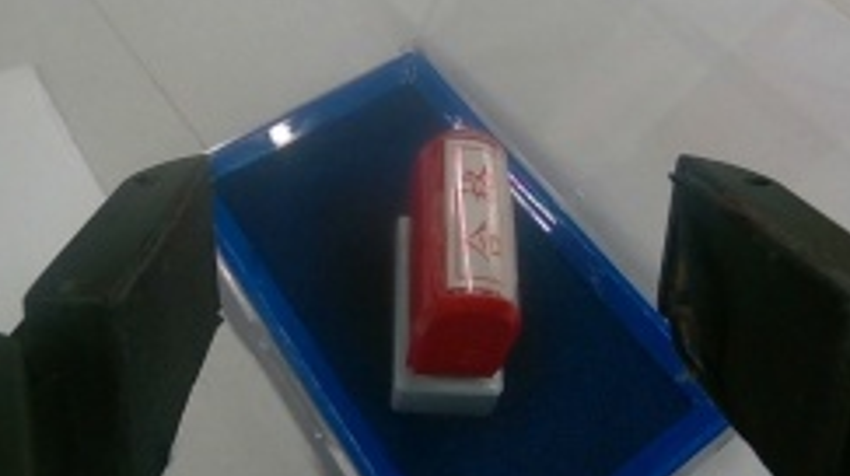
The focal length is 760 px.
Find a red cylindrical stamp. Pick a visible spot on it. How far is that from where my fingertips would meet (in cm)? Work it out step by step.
Where the fingertips would meet: at (432, 225), depth ≈ 11.2 cm
Red cylindrical stamp: at (463, 267), depth ≈ 14.2 cm
Ahead = object depth - fingertip depth = 14.2 - 11.2 = 3.0 cm
Right of the fingertips ≈ 0.8 cm
Down from the fingertips ≈ 1.0 cm
Total distance = √(ahead² + right² + down²) = √(3.0² + 0.8² + 1.0²) = 3.3 cm
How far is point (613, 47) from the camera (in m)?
0.206
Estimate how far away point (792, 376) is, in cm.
7.8
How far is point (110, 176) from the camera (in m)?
0.222
